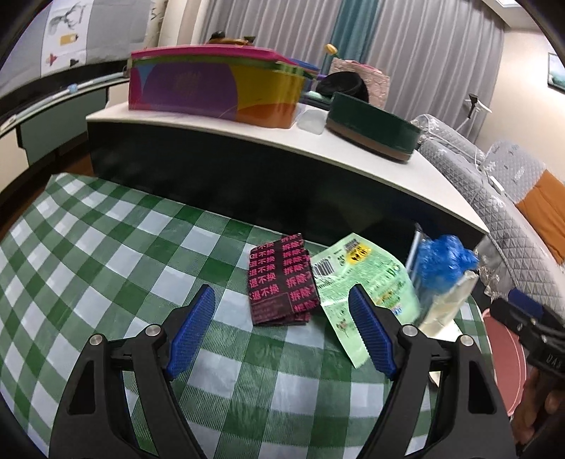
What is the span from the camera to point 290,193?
214 millimetres

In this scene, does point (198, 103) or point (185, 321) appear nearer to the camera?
point (185, 321)

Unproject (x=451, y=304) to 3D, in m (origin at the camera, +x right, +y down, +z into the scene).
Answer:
(0.164, 0.073, 0.155)

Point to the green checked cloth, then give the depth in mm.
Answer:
(106, 254), 163 mm

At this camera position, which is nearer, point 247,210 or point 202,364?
point 202,364

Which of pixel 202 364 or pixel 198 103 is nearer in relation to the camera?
pixel 202 364

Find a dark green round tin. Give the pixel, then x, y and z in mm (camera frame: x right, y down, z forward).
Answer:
[374,127], at (112, -126, 228)

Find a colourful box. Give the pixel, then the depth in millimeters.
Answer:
(212, 88), 189 millimeters

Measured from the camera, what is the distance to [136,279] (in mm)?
157

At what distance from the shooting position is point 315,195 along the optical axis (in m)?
0.21

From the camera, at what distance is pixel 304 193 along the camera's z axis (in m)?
0.21

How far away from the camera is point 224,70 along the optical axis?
174 millimetres

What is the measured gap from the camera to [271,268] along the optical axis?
0.588ft

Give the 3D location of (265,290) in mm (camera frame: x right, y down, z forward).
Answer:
(-14, 48, 168)

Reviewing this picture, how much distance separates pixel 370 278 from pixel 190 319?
0.510 feet

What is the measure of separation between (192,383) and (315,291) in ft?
0.37

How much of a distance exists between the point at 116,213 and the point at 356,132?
311 mm

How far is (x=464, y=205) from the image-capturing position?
22.8cm

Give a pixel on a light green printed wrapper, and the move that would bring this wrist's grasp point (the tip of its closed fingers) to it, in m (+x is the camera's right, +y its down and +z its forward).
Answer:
[374, 275], offset (0.084, 0.007, 0.053)

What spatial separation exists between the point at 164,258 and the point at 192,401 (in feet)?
0.42

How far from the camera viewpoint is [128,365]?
5.4cm
